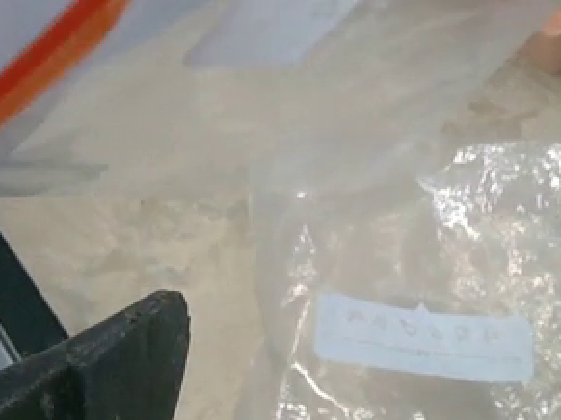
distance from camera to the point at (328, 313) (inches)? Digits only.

16

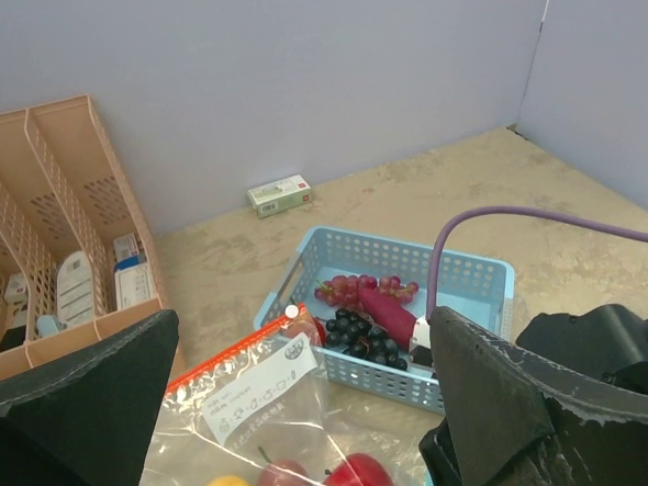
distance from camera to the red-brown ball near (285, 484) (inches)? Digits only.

16

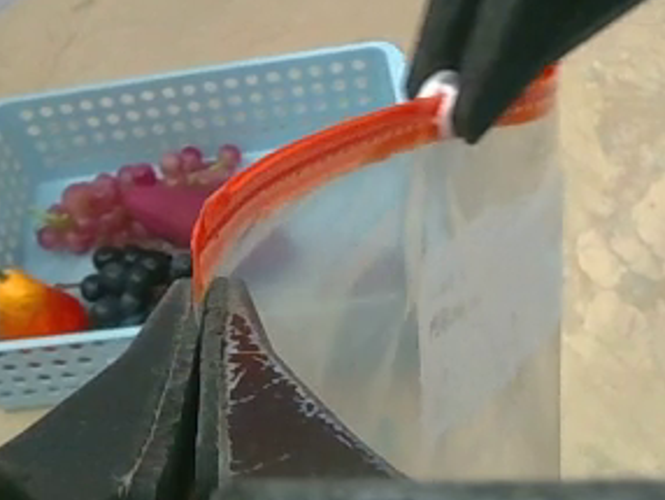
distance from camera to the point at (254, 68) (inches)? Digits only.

24

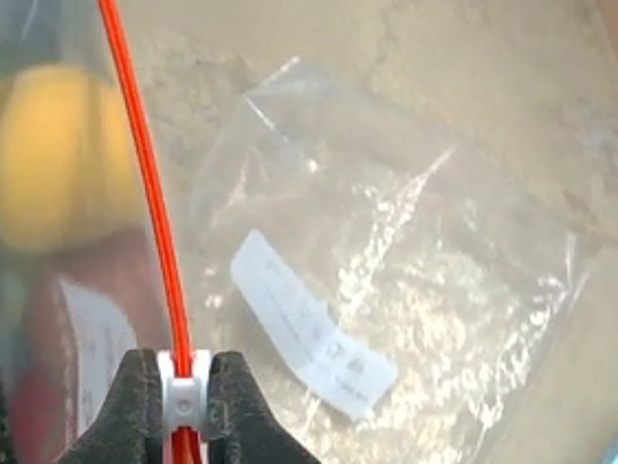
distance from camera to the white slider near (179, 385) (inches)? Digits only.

5

